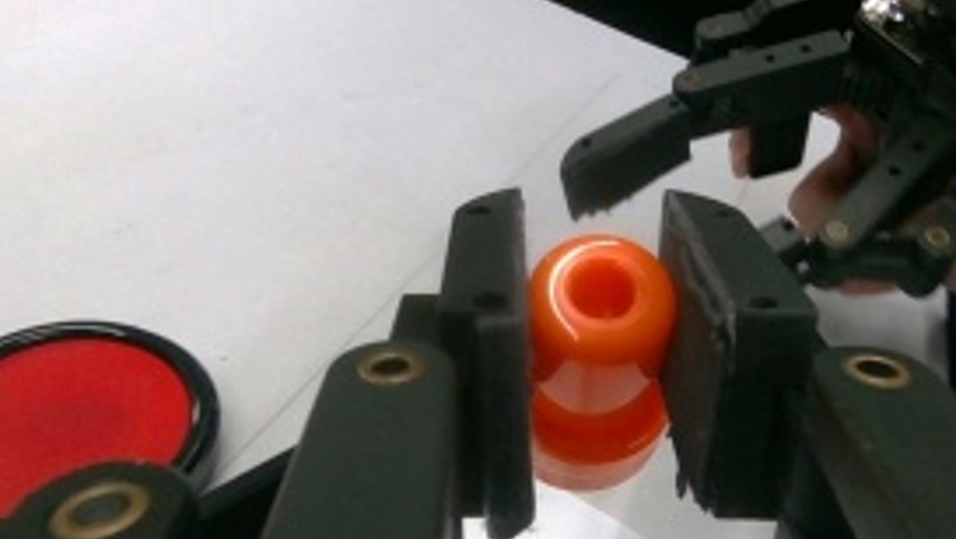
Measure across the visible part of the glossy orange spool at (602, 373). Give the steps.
Real size: about 3.6 cm
Edges: (602, 236), (602, 484)
Size in the image = 484 - 236 = 248 px
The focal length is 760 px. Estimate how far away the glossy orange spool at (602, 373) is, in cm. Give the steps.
Depth = focal length * real size / size in the image = 760 * 3.6 / 248 = 11.0 cm
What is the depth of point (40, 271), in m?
0.230
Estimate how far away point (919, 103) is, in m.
0.198
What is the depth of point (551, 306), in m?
0.099
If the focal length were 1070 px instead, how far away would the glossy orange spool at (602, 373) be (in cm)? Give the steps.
Depth = focal length * real size / size in the image = 1070 * 3.6 / 248 = 15.5 cm
